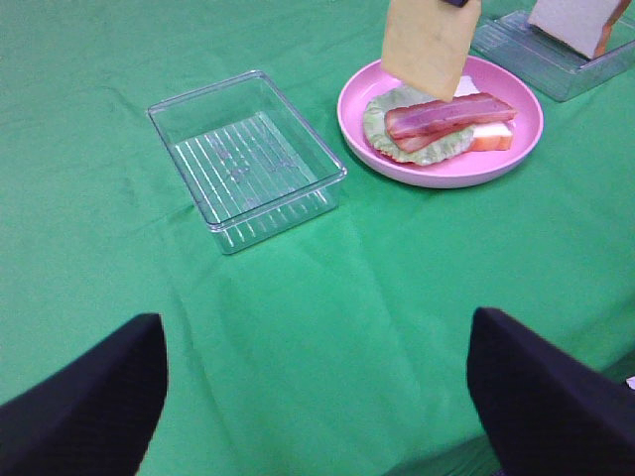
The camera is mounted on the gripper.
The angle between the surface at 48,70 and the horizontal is 0 degrees.
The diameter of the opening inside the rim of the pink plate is 20.0 cm.
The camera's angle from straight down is 38 degrees.
